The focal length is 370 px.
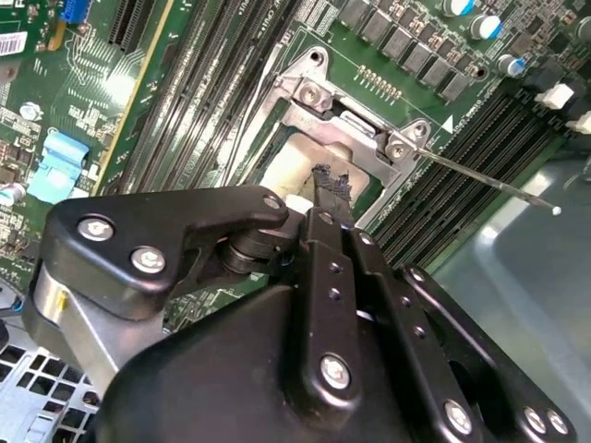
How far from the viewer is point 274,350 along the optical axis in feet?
0.229

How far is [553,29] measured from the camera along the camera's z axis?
0.144m

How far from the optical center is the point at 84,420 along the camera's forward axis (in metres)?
0.229

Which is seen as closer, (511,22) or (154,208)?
(154,208)

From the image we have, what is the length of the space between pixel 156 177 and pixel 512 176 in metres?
0.168

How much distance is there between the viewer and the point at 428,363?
7.4cm

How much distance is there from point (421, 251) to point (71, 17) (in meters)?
0.185

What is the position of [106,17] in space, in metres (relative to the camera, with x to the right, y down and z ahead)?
(-0.072, -0.078, 0.139)

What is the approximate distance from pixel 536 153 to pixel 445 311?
0.108 metres

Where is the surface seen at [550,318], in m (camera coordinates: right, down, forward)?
(0.101, 0.039, 0.142)

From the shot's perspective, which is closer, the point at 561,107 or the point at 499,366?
the point at 499,366

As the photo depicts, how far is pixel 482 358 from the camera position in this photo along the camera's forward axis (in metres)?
0.094

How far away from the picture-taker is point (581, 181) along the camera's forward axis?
0.521 feet

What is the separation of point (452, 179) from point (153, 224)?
142 millimetres

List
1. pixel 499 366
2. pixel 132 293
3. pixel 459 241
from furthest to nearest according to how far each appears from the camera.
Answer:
pixel 459 241
pixel 499 366
pixel 132 293

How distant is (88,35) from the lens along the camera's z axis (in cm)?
14.2

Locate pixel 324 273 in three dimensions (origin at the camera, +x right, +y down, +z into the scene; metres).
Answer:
(0.007, 0.013, 0.088)

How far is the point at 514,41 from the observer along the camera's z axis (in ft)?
0.473

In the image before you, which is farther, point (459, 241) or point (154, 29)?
point (459, 241)

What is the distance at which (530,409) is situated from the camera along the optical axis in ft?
0.265

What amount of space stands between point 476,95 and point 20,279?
9.88 inches

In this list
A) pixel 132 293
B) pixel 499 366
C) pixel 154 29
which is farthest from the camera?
pixel 154 29

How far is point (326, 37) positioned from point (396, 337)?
0.382 ft
